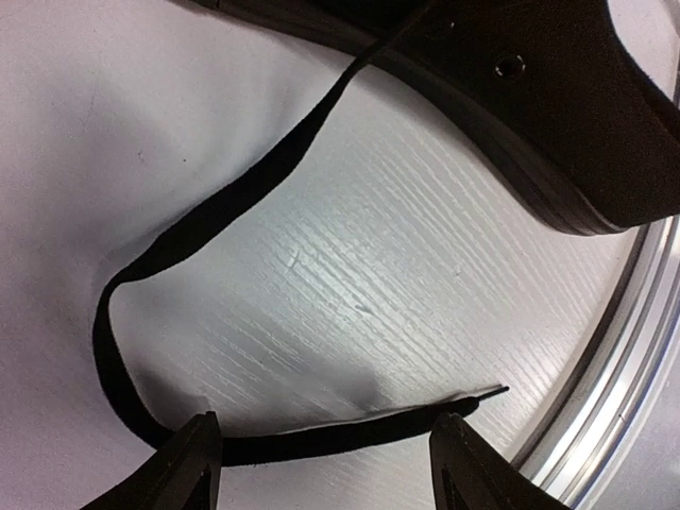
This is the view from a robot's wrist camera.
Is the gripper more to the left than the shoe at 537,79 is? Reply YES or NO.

YES

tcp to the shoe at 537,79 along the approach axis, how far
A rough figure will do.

Approx. 3 centimetres

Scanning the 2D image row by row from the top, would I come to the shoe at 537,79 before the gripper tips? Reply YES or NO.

YES

